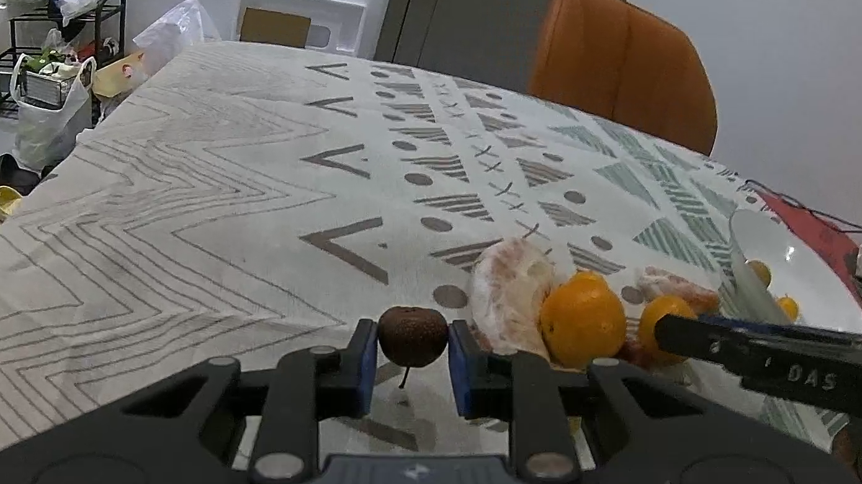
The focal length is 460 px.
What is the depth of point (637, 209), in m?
0.35
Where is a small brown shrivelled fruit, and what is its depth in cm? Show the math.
Location: (413, 336)
Edges: (400, 306), (427, 365)
Size in the image = √((427 − 400)² + (365 − 306)²) = 65 px
Real size ≈ 2.1 cm
Distance from the camera = focal length × real size ÷ size in the image = 460 × 2.1 ÷ 65 = 14.9 cm
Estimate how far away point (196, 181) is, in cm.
23.5
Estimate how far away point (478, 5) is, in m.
1.55
